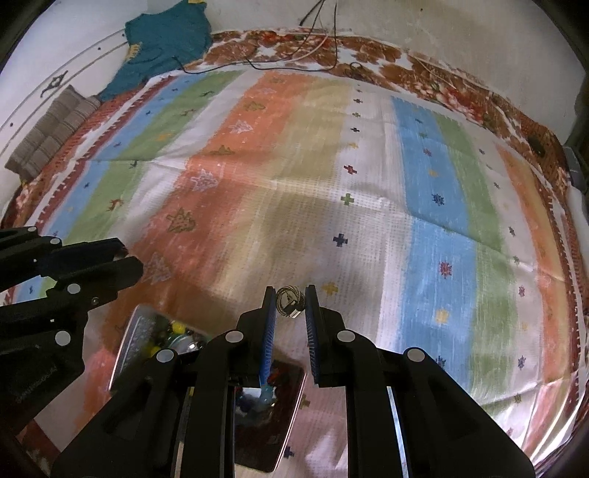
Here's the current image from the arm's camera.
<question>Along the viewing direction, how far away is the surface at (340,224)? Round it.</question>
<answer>The surface at (340,224) sits about 26 centimeters away.</answer>
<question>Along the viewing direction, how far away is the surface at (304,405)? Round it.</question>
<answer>The surface at (304,405) sits about 16 centimeters away.</answer>
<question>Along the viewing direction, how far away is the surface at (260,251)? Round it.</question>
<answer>The surface at (260,251) sits about 24 centimeters away.</answer>
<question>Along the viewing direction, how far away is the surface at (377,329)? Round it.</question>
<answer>The surface at (377,329) sits about 20 centimeters away.</answer>
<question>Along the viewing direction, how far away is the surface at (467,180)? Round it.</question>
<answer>The surface at (467,180) sits about 31 centimeters away.</answer>
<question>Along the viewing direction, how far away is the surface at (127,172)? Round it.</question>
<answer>The surface at (127,172) sits about 29 centimeters away.</answer>
